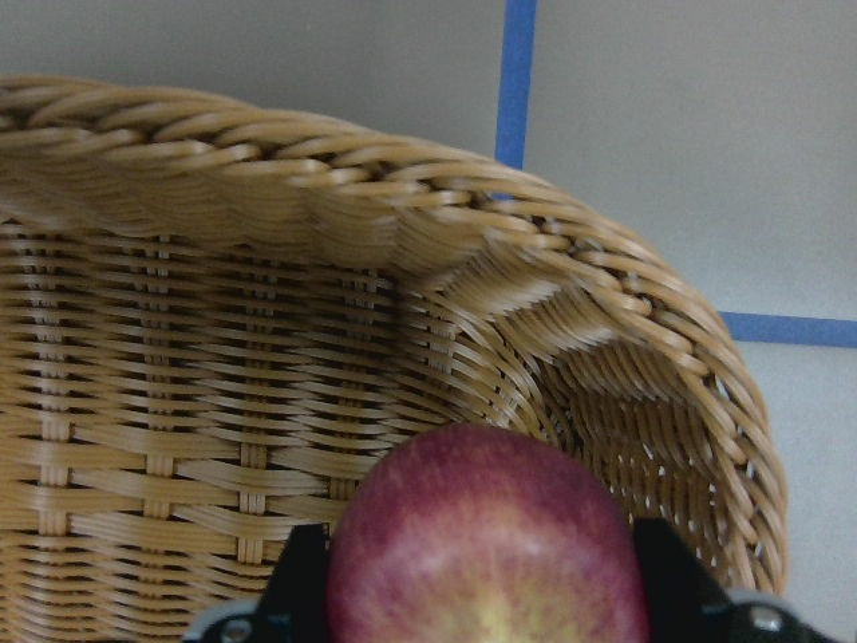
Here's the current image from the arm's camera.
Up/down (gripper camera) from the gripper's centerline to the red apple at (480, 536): Up
